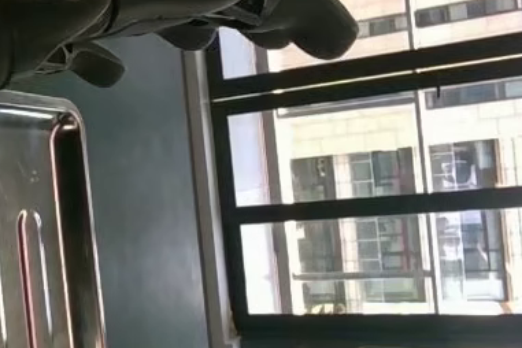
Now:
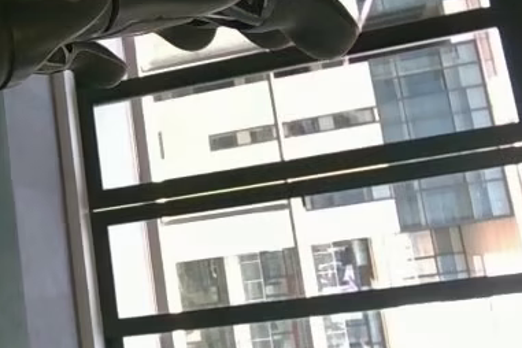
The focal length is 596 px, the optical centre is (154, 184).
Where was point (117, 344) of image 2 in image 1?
[233, 231]
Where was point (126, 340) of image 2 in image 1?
[242, 228]
